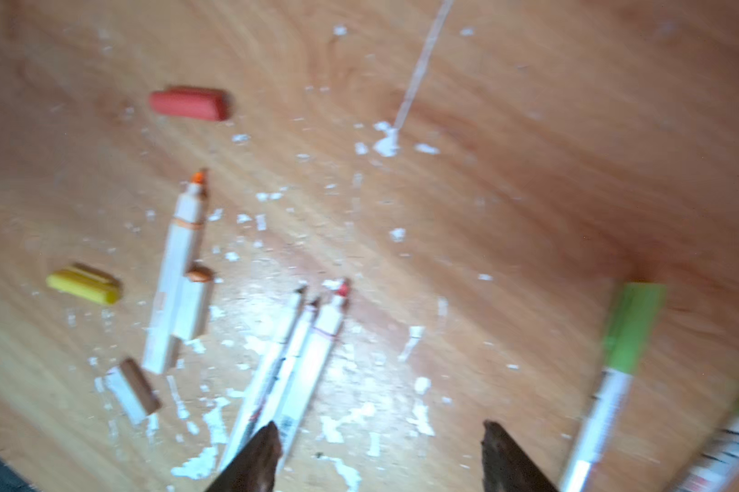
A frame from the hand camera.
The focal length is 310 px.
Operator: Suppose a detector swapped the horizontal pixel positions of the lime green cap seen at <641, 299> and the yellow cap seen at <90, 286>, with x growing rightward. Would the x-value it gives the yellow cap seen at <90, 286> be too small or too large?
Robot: Too large.
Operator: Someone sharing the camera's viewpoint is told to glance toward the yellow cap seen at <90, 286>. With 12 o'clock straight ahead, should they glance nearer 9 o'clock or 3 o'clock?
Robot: 9 o'clock.
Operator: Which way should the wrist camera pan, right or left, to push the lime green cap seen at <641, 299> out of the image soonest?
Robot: Left.
